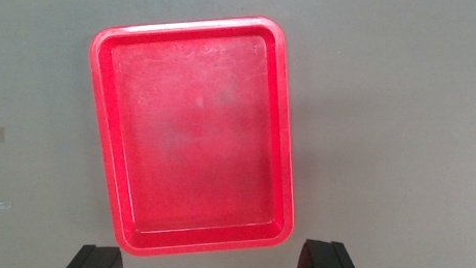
Input: Tell me the width of the red tray located at x=192, y=94 in the real world. Give it in metres. A rough figure will do.
Output: Roughly 0.26 m.
